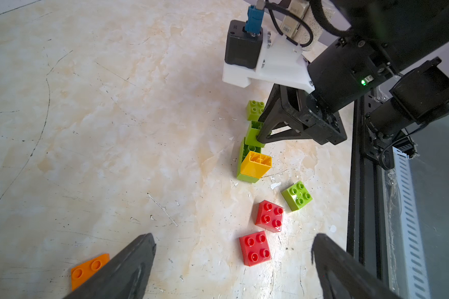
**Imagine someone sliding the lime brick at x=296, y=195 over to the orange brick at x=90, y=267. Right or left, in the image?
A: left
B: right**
A

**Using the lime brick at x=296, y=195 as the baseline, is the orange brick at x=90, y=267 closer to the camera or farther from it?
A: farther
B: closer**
B

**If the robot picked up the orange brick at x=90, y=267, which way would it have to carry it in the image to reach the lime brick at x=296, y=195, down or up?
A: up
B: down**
A

